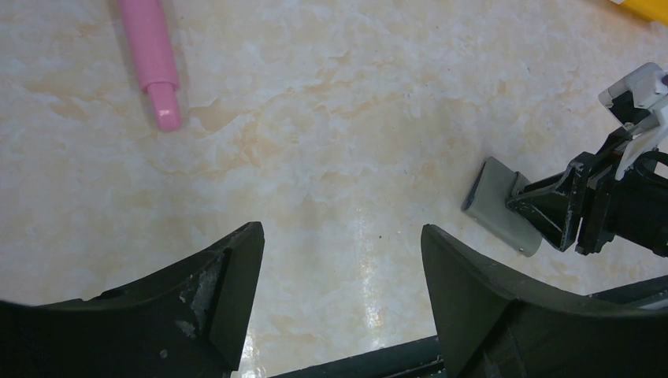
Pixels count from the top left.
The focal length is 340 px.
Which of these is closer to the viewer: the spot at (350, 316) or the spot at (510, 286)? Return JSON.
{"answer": "spot at (510, 286)"}
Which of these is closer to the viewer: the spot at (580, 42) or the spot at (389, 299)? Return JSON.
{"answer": "spot at (389, 299)"}
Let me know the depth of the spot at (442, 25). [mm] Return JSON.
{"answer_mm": 413}
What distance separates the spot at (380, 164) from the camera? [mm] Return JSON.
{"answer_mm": 365}
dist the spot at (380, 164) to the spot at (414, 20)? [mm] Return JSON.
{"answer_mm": 184}
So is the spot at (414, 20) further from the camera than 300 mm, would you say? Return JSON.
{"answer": true}
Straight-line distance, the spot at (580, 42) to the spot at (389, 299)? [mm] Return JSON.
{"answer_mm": 465}
